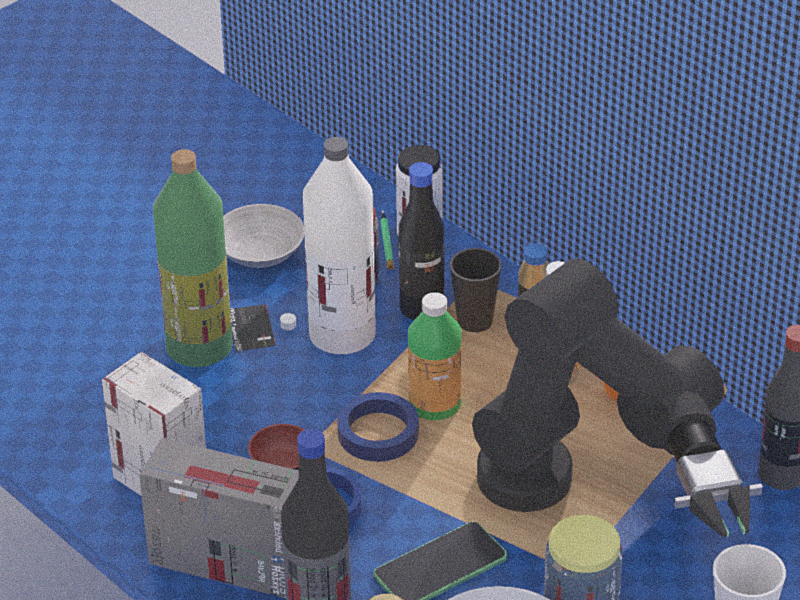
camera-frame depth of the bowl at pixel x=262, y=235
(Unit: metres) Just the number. 3.52
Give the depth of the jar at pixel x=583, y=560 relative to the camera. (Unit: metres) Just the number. 2.90
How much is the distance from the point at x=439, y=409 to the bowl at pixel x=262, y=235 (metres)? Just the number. 0.44
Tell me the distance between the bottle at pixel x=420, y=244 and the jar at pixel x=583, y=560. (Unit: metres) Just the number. 0.57
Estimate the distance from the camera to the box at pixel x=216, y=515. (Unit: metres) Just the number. 2.95
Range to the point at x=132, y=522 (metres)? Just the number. 3.11
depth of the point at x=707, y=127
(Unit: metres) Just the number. 3.51
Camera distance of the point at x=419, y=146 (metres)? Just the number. 3.45
